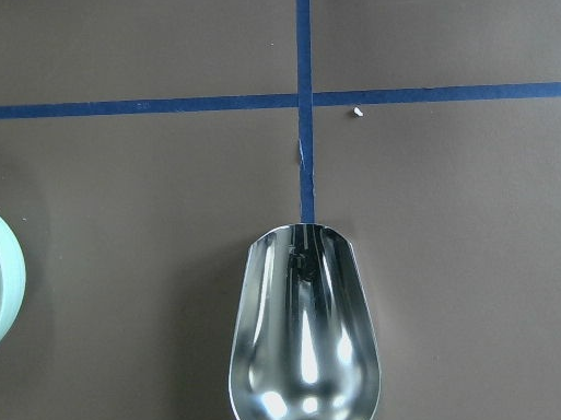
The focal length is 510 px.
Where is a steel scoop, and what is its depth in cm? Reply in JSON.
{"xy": [305, 361], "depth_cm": 33.7}
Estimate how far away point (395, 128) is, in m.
0.362
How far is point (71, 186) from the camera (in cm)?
37.6
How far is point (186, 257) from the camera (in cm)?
37.0
